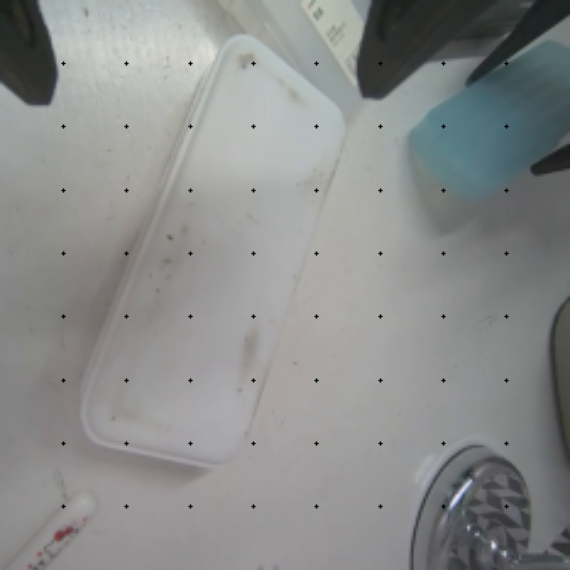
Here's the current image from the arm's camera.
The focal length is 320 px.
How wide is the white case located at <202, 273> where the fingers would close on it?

3 inches

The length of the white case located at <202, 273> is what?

8 inches

